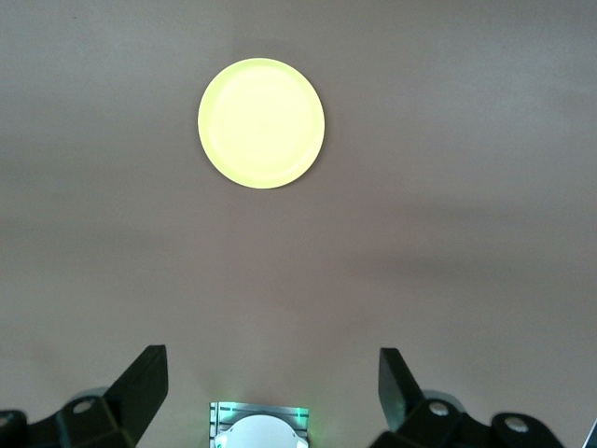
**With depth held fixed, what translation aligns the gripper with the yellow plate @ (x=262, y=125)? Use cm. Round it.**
Slide 4 cm to the left and 16 cm up.

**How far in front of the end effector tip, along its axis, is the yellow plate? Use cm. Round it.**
Approx. 40 cm.

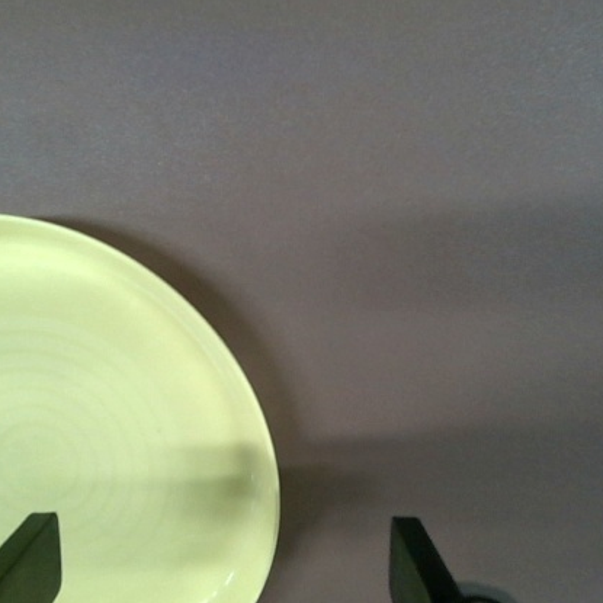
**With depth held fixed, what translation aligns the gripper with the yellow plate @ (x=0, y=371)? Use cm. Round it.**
Slide 8 cm to the left and 4 cm up.

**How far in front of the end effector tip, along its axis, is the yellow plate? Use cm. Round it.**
Approx. 4 cm.

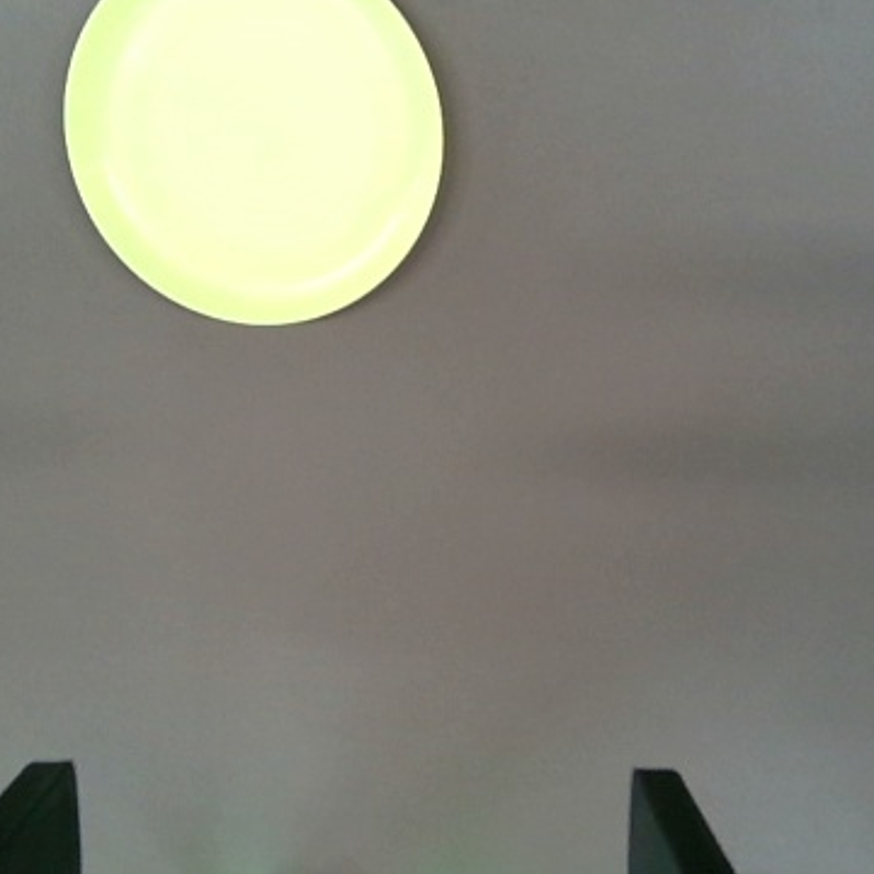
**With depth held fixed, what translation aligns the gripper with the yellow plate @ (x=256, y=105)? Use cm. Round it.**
Slide 7 cm to the left and 19 cm up.

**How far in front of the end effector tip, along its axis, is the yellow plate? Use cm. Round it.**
Approx. 33 cm.

